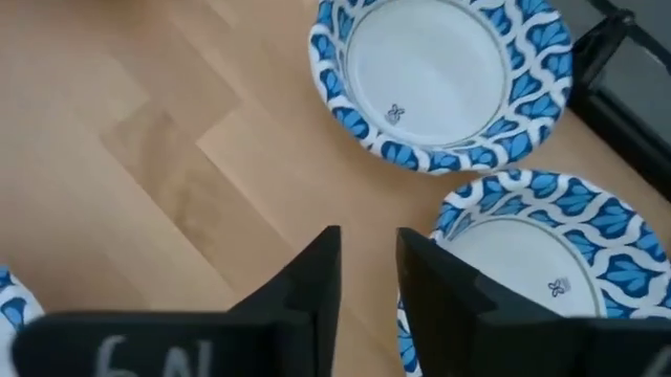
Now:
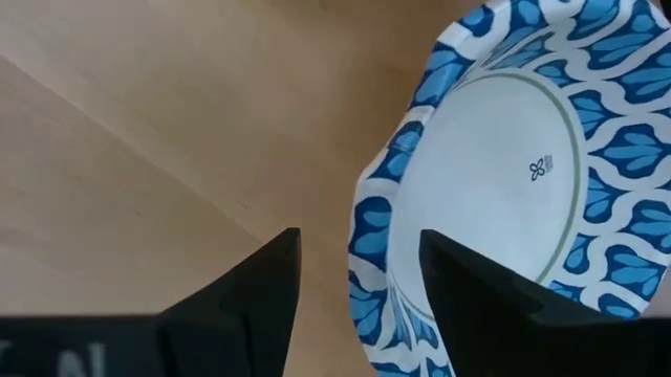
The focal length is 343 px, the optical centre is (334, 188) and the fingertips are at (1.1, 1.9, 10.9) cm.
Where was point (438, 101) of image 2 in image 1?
[445, 228]
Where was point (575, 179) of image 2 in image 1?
[593, 299]
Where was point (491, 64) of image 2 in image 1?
[489, 212]
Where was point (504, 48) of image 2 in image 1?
[489, 203]
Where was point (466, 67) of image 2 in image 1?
[459, 212]
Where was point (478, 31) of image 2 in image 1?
[464, 195]
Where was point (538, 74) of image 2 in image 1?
[532, 219]
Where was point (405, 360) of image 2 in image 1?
out of view
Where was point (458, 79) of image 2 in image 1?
[456, 218]
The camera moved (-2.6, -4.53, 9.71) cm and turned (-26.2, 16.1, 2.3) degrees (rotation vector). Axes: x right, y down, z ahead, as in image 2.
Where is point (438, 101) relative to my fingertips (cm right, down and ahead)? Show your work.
Match in image 1: (445, 228)
Lens distortion: small
Without the rotation = (445, 228) rotated by (26.2, -16.1, -2.3) degrees = (345, 65)
Shift in x = 345 - 438 = -93 px
Pixels from centre = 345 - 334 = 11 px
Depth = (focal length · move right - pixels from centre · move ahead) / shift = (343 · (-2.6) - 11 · 9.71) / (-93) = (-891.8 - 106.81) / (-93) = -998.61 / (-93) = 10.7 cm
Right of the camera = (x - centre x) · depth / focal length = (438 - 334) · 10.7 / 343 = 3.2 cm
Down from the camera = (y - centre y) · depth / focal length = (101 - 188) · 10.7 / 343 = -2.7 cm
From the fingertips = (right, down, depth) - fingertips = (3.2, -2.7, 10.7) - (1.1, 1.9, 10.9) = (2.1, -4.6, -0.2) cm
Between the fingers? no
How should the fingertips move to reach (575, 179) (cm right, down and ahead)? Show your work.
Match in image 1: (593, 299)
Lens distortion: small
Without the rotation = (593, 299) rotated by (26.2, -16.1, -2.3) degrees = (460, 126)
Shift in x = 460 - 575 = -115 px
Pixels from centre = 460 - 334 = 126 px
Depth = (focal length · move right - pixels from centre · move ahead) / shift = (343 · (-2.6) - 126 · 9.71) / (-115) = (-891.8 - 1223.46) / (-115) = -2115.26 / (-115) = 18.4 cm
Right of the camera = (x - centre x) · depth / focal length = (575 - 334) · 18.4 / 343 = 12.9 cm
Down from the camera = (y - centre y) · depth / focal length = (179 - 188) · 18.4 / 343 = -0.5 cm
From the fingertips = (right, down, depth) - fingertips = (12.9, -0.5, 18.4) - (1.1, 1.9, 10.9) = (11.8, -2.4, 7.5) cm
Between the fingers? no
